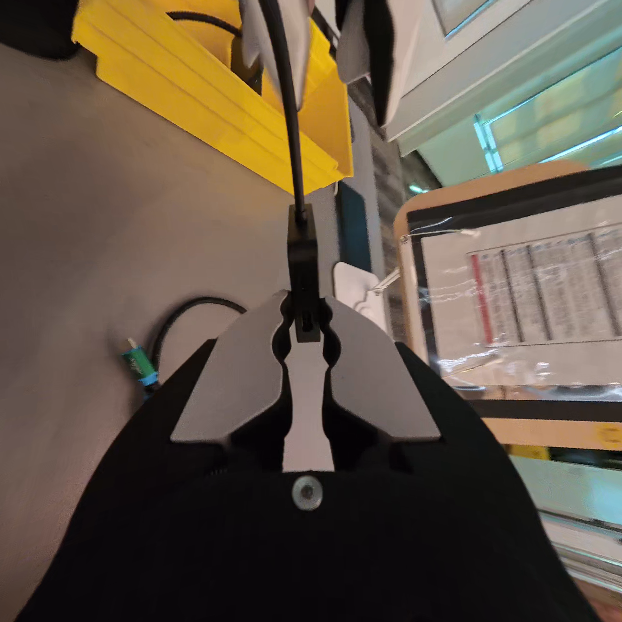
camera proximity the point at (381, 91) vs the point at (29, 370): point at (381, 91)
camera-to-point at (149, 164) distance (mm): 269
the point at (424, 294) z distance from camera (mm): 357
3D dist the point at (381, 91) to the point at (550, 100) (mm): 4815
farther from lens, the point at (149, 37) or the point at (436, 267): point at (436, 267)
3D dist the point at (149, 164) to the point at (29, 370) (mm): 214
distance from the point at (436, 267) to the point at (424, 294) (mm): 41
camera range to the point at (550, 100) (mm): 3144
